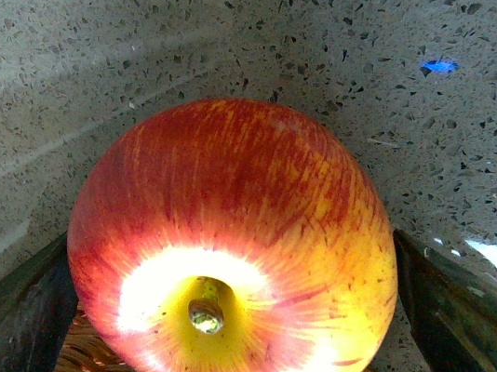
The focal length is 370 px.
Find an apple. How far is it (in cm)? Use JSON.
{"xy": [232, 249], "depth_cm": 6.2}
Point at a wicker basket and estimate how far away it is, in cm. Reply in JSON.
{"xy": [85, 358], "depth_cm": 10.3}
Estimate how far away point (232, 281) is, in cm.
6.5
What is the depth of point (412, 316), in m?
0.088
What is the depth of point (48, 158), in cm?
15.4
